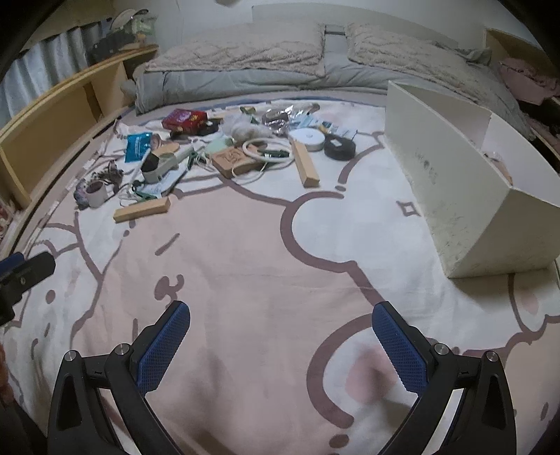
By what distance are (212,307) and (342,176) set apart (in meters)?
0.218

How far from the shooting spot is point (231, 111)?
0.401 metres

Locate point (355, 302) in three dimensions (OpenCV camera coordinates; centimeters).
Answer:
(5.9, 5.0, 16.0)

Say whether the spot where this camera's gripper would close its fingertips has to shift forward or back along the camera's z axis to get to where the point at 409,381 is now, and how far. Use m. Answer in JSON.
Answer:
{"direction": "back", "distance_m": 0.067}

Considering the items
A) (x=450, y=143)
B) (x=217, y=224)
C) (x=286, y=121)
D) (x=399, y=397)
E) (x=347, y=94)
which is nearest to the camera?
(x=399, y=397)

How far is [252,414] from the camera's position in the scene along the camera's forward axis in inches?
4.40

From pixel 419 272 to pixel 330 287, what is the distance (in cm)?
8.8

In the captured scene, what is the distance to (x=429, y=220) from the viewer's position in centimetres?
20.2

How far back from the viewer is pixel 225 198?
25.0 centimetres

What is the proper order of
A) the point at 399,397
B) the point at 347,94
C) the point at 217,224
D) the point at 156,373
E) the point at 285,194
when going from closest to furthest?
1. the point at 156,373
2. the point at 399,397
3. the point at 217,224
4. the point at 285,194
5. the point at 347,94

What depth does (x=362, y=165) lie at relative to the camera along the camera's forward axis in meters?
0.279

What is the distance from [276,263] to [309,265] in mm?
29

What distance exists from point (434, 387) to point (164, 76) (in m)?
0.953

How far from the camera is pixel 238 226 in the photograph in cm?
21.9

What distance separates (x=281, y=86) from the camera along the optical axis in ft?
1.967

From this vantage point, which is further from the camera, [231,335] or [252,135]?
[252,135]

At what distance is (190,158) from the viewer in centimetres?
31.7

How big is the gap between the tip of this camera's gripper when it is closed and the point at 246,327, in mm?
48

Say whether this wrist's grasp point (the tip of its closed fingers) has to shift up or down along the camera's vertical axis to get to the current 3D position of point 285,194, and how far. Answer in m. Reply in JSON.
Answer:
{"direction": "up", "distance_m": 0.090}

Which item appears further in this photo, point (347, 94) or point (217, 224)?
point (347, 94)

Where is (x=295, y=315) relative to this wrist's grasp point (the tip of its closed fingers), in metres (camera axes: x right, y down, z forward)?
(0.009, 0.021, 0.029)

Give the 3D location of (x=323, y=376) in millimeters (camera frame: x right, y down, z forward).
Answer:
(29, 95, 128)

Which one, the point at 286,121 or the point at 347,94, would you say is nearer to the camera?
the point at 286,121

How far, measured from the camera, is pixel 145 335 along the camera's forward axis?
0.072m

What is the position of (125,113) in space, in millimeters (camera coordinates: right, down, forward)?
(-720, -589, 668)

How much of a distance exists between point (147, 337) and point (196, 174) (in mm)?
274

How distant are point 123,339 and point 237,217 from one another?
173 mm
